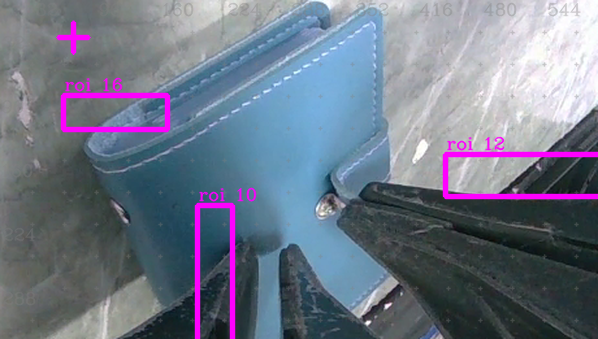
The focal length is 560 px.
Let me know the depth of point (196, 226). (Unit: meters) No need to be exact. 0.13
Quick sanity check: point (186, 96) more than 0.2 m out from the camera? No
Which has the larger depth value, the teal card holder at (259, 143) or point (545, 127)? point (545, 127)
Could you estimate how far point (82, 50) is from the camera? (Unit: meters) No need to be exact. 0.11
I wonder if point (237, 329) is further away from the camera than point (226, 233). No
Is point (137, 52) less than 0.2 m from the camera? Yes
